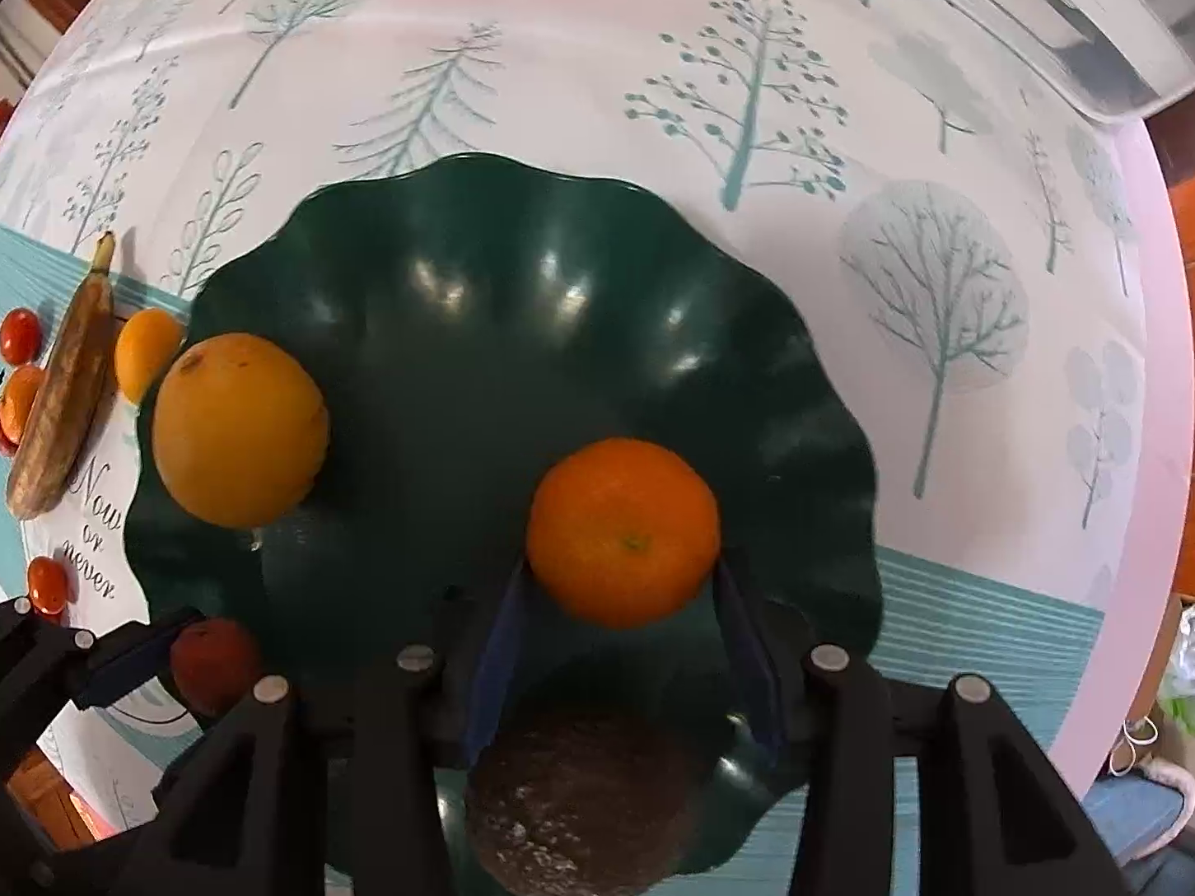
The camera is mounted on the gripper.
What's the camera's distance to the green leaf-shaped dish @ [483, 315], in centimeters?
It's roughly 13.4 cm from the lens.
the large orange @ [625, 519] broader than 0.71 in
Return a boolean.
true
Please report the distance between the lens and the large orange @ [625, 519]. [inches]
Roughly 4.2 in from the viewpoint.
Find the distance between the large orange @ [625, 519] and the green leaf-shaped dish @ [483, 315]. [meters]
About 0.070 m.
